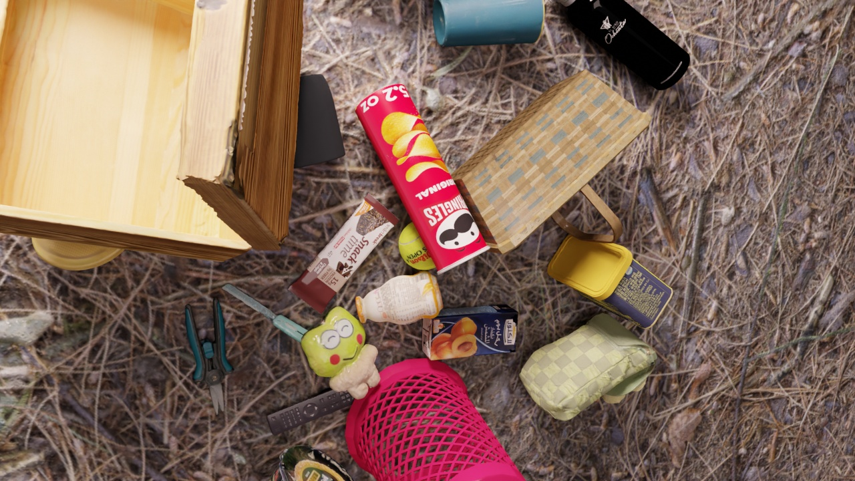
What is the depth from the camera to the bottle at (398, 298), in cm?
79.1
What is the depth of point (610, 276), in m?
0.807
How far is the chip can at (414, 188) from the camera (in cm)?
72.6
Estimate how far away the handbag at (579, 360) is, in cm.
88.9
